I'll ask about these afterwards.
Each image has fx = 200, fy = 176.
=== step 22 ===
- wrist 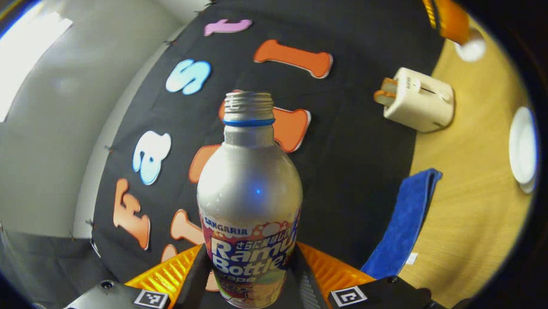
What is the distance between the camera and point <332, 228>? The camera sees point <332, 228> at a depth of 521 mm.
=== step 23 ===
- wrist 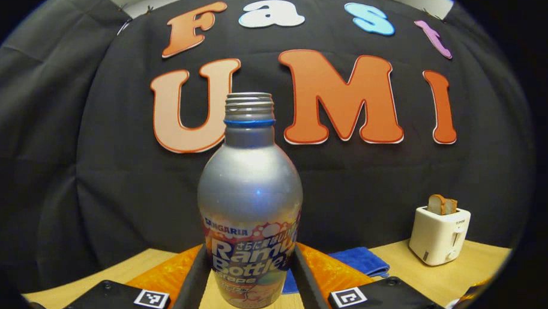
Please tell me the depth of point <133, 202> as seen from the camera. As far as I can tell, point <133, 202> is 513 mm from the camera.
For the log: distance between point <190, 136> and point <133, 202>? Point <190, 136> and point <133, 202> sit about 340 mm from each other.
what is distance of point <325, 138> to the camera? Point <325, 138> appears at a camera distance of 510 mm.
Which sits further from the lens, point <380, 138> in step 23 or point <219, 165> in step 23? In terms of distance to the camera, between point <219, 165> in step 23 and point <380, 138> in step 23 the larger belongs to point <380, 138> in step 23.
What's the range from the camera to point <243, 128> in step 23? The depth of point <243, 128> in step 23 is 96 mm.
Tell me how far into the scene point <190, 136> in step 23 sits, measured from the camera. Measured from the camera, point <190, 136> in step 23 is 529 mm away.
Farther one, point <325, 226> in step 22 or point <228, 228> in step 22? Of point <325, 226> in step 22 and point <228, 228> in step 22, the more remote from the camera is point <325, 226> in step 22.
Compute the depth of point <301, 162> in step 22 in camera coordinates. Looking through the camera, point <301, 162> in step 22 is about 575 mm away.
